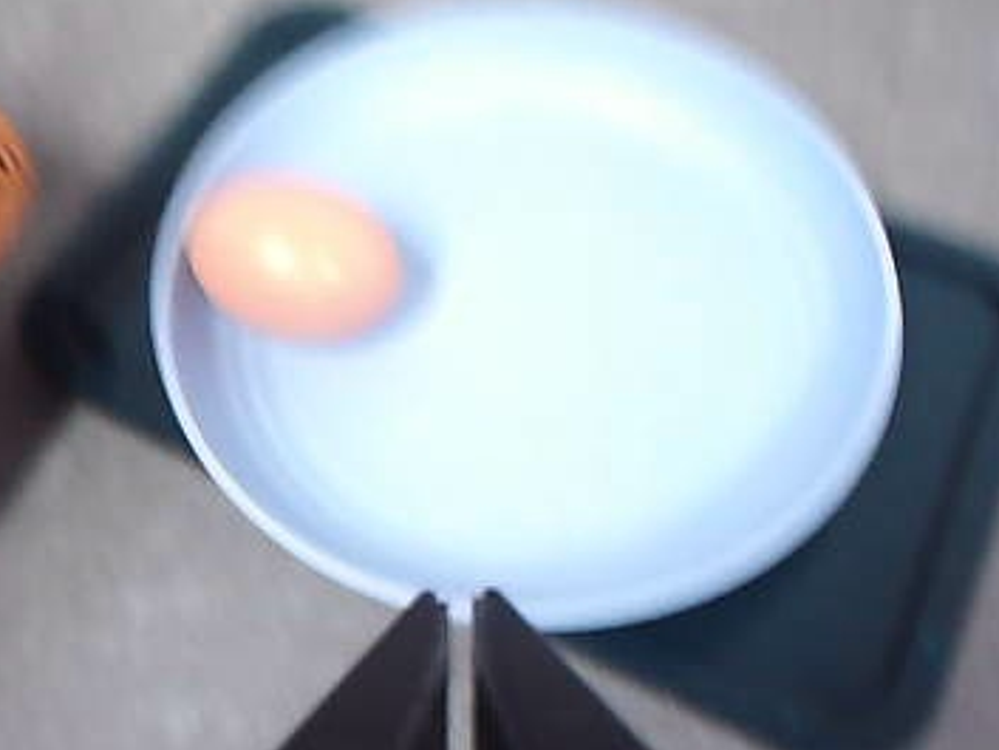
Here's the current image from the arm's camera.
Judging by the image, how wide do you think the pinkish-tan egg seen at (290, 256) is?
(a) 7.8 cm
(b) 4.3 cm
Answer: b
